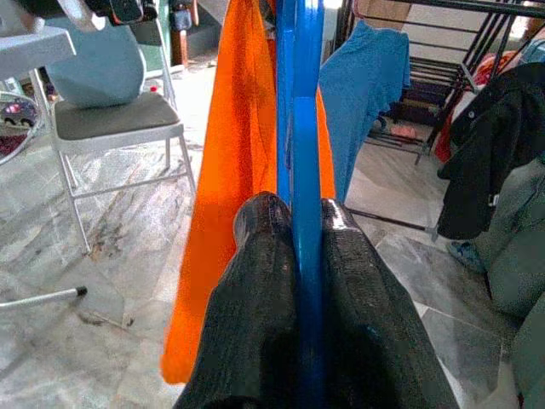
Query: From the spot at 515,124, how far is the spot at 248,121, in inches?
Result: approximately 25.6 inches
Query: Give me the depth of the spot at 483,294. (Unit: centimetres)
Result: approximately 110.3 centimetres
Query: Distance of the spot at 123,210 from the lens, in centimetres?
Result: approximately 128.5 centimetres
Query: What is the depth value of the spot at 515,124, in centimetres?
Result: approximately 63.7 centimetres
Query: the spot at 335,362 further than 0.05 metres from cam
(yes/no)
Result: yes
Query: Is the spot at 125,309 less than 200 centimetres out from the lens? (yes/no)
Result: yes
